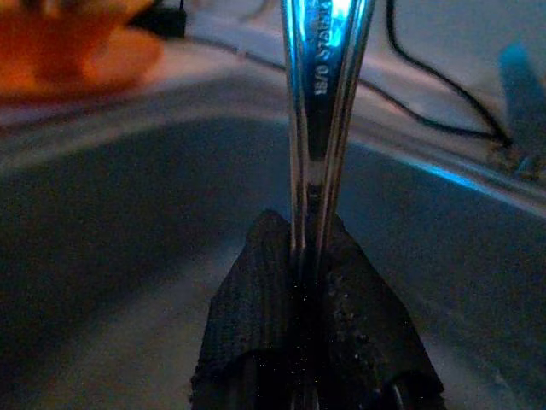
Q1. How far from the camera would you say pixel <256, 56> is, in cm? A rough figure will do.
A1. Maybe 39 centimeters.

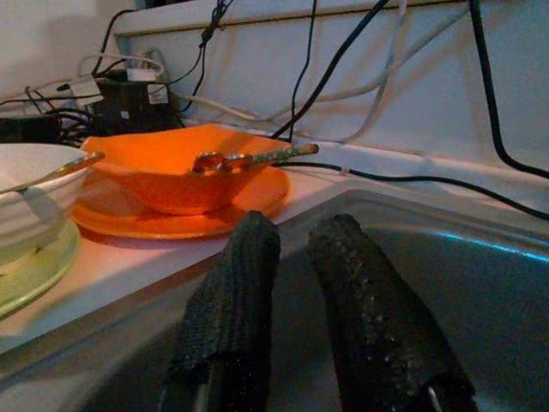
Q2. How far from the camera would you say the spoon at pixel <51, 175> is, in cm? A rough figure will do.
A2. Maybe 20 centimeters.

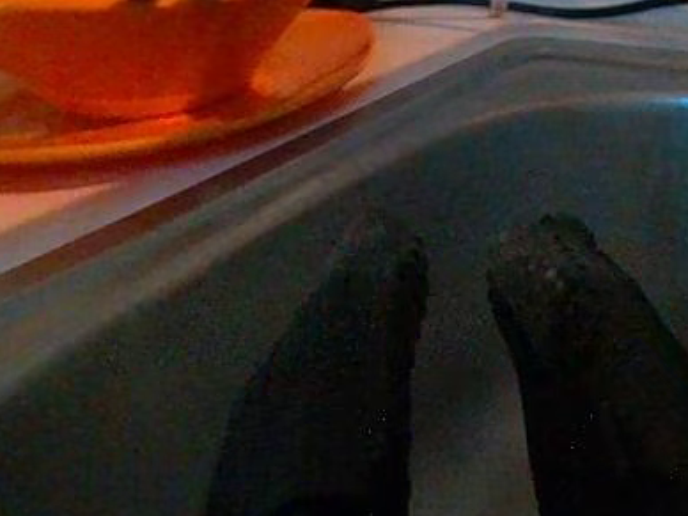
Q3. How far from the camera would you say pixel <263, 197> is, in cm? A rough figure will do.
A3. Maybe 25 centimeters.

